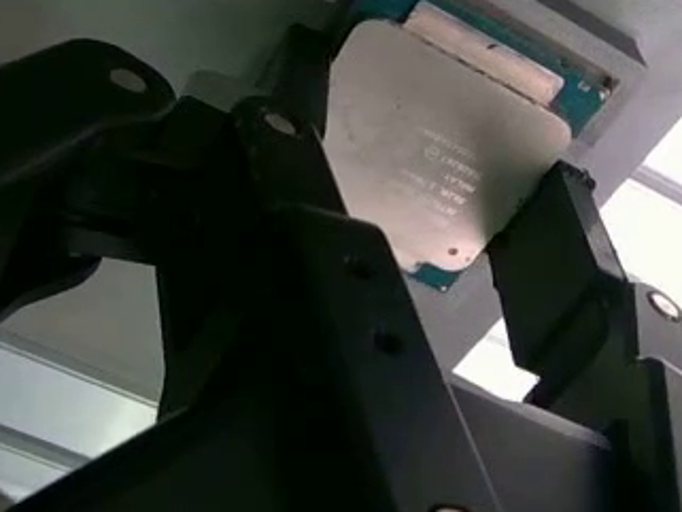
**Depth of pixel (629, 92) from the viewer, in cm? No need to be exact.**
14 cm.

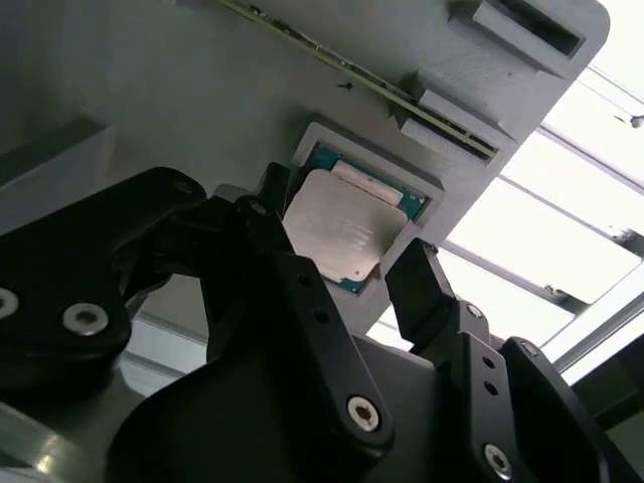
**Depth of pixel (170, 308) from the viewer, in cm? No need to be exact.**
21 cm.

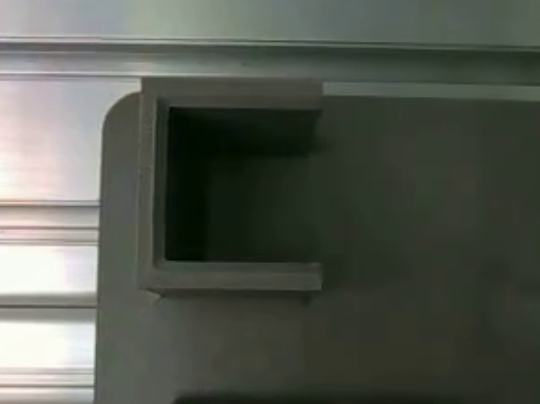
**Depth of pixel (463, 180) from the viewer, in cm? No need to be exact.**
17 cm.

